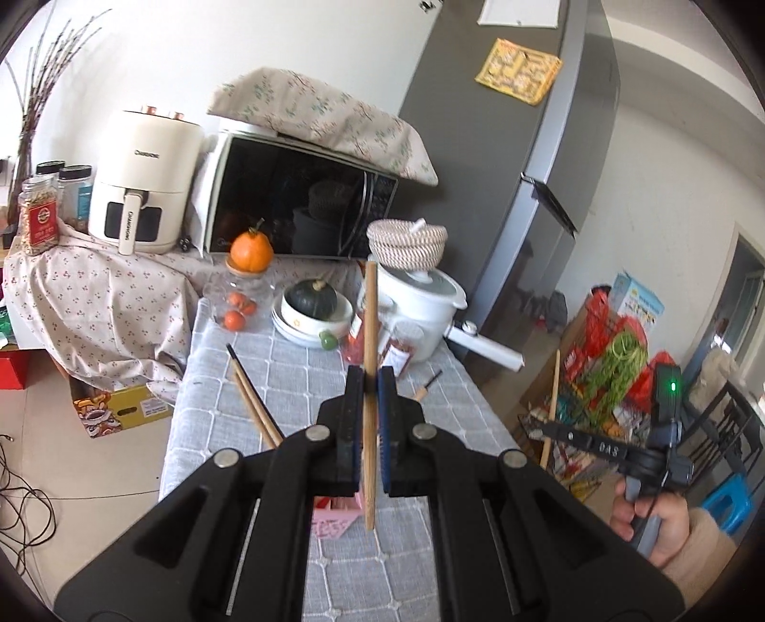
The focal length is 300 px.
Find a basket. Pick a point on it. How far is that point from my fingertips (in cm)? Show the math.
Where the fingertips would meet: pixel (368, 377), depth ≈ 13.1 cm
Basket: pixel (399, 247), depth ≈ 57.6 cm
Ahead = object depth - fingertip depth = 57.6 - 13.1 = 44.5 cm
Right of the fingertips ≈ 6.1 cm
Down from the fingertips ≈ -14.1 cm
Total distance = √(ahead² + right² + down²) = √(44.5² + 6.1² + (-14.1)²) = 47.1 cm
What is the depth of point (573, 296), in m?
2.370
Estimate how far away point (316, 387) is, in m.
0.485
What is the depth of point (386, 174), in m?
0.688
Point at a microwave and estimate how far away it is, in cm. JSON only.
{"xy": [317, 199], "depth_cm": 62.3}
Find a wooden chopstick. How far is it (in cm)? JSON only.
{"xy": [370, 316], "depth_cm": 14.0}
